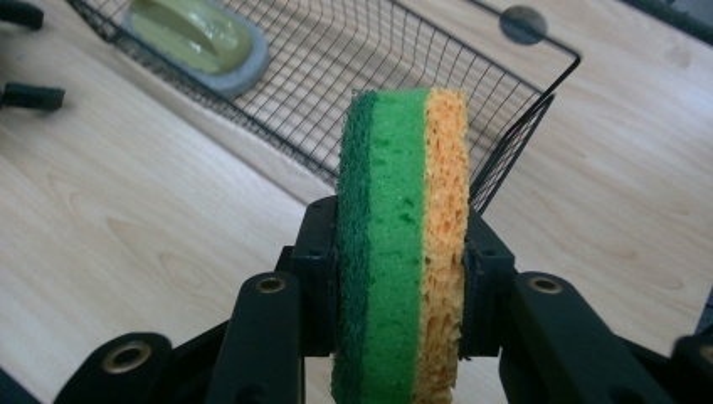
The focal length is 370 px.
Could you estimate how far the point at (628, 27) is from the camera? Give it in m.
About 0.37 meters.
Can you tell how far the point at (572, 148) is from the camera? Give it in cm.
About 33 centimeters.
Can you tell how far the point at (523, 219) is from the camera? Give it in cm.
About 31 centimeters.
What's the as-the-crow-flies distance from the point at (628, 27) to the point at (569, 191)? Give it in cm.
About 20 centimeters.
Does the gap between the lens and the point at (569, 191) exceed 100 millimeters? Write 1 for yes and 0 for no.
1
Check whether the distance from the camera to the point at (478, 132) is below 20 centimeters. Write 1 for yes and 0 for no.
0
